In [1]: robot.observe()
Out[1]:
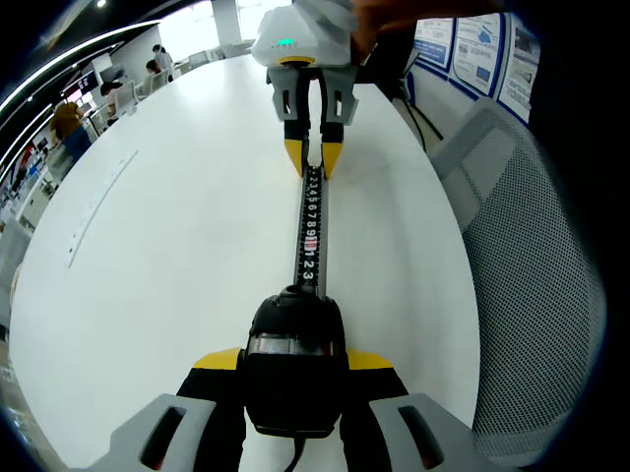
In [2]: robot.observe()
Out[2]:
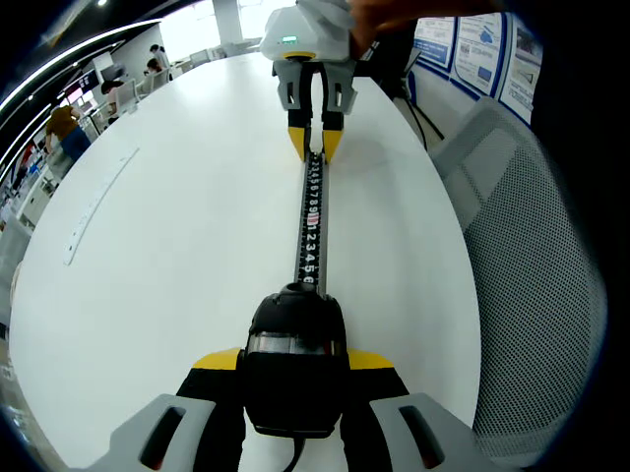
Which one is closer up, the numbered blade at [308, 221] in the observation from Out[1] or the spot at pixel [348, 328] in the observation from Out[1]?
the spot at pixel [348, 328] in the observation from Out[1]
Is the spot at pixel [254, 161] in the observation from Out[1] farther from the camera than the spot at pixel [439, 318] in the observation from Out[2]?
yes
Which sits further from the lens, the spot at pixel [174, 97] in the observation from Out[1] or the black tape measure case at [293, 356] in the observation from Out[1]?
the spot at pixel [174, 97] in the observation from Out[1]
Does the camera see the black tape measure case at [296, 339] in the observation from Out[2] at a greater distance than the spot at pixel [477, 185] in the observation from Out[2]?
no
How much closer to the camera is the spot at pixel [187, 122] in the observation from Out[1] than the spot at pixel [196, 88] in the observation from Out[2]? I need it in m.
0.180 m
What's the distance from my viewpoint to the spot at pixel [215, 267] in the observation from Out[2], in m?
around 0.183 m
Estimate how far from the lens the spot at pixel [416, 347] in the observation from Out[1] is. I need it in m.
around 0.143 m
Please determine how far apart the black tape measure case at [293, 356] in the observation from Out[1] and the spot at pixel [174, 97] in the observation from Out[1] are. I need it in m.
around 0.918 m
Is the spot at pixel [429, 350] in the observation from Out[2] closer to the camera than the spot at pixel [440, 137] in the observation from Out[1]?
yes
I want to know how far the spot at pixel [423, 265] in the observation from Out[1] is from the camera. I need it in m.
around 0.179 m
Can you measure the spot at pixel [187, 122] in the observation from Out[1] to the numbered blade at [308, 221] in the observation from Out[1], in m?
around 0.412 m
